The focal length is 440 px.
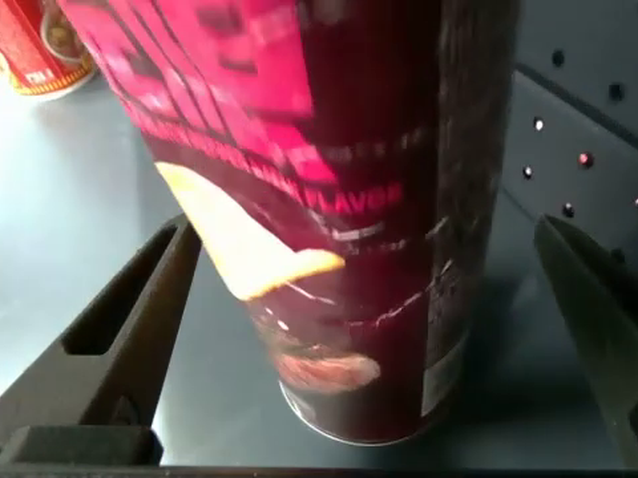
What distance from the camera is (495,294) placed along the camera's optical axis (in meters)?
0.175

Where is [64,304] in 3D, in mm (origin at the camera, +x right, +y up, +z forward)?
(-129, -34, 225)

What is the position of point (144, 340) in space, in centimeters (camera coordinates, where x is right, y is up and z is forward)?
(-3.3, -2.0, 8.4)

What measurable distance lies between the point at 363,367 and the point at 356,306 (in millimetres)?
27

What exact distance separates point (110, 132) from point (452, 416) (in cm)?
30.4

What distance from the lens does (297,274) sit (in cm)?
7.8

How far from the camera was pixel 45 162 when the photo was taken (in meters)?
0.317

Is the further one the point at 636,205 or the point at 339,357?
the point at 636,205

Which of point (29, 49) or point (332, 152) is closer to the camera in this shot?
point (332, 152)

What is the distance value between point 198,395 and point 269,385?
0.097 feet

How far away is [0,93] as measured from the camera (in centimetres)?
40.1

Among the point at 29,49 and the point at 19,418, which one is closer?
the point at 19,418

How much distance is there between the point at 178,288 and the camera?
104mm

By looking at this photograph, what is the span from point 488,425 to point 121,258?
7.84 inches

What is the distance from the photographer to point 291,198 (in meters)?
0.065

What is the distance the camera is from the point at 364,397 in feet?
0.375

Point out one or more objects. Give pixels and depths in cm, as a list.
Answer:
- chips can [356,225]: 6.7 cm

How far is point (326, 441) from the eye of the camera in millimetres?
157
